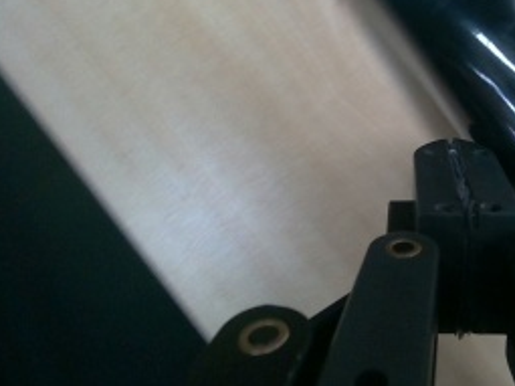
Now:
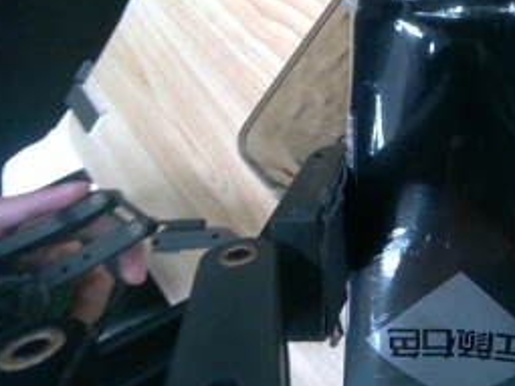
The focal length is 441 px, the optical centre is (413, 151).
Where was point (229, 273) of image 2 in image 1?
on the gripper
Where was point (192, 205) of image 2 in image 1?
out of view
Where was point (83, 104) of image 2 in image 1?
out of view
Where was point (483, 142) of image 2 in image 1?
moved
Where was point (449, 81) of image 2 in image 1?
moved
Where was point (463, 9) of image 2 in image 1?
out of view
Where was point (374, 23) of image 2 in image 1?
moved
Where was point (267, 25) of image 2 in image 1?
out of view
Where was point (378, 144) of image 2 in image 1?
moved
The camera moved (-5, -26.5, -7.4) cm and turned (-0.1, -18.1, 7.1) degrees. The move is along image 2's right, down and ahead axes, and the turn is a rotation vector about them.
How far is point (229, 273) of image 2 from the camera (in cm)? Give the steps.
In image 1: it moves with the camera, so can't triangulate
Depth by eye ≈ 6.2 cm
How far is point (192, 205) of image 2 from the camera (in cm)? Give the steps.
In image 1: out of view, so can't triangulate
Depth by eye ≈ 31.6 cm
